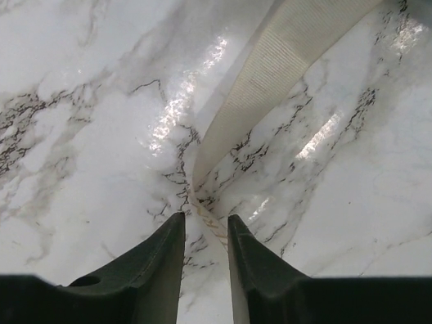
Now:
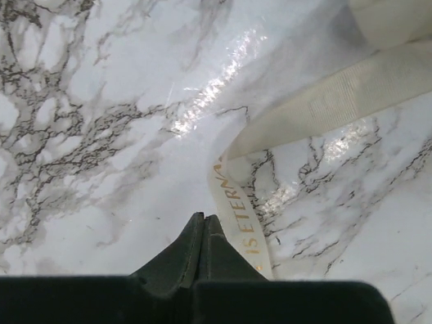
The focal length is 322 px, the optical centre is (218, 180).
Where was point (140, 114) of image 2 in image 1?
[43, 103]
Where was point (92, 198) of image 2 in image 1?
[11, 208]
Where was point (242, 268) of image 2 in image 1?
on the gripper
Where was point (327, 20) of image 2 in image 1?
out of view
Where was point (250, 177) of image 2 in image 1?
[178, 161]
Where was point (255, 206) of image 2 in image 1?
[190, 194]
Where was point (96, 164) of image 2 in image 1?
[7, 168]
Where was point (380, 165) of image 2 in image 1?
[317, 129]
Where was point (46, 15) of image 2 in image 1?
out of view
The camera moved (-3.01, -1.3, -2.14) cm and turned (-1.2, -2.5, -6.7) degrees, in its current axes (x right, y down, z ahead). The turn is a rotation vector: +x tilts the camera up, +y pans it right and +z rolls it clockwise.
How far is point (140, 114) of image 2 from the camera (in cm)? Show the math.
In image 1: (43, 103)
Lens distortion: small
With the camera's turn undone = (43, 103) rotated by (1.2, 2.5, 6.7) degrees = (70, 79)
Parallax in x = 70 - 140 = -70 px
Pixels from centre = 70 - 218 = -148 px
Depth = (focal length * move right - pixels from centre * move ahead) / parallax = (322 * (-3.01) - (-148) * (-2.14)) / (-70) = (-969.22 - 316.72) / (-70) = -1285.94 / (-70) = 18.4 cm
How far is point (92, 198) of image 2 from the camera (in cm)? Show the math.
In image 1: (11, 208)
Lens distortion: small
With the camera's turn undone = (11, 208) rotated by (1.2, 2.5, 6.7) degrees = (29, 178)
Parallax in x = 29 - 92 = -63 px
Pixels from centre = 29 - 218 = -189 px
Depth = (focal length * move right - pixels from centre * move ahead) / parallax = (322 * (-3.01) - (-189) * (-2.14)) / (-63) = (-969.22 - 404.46) / (-63) = -1373.68 / (-63) = 21.8 cm
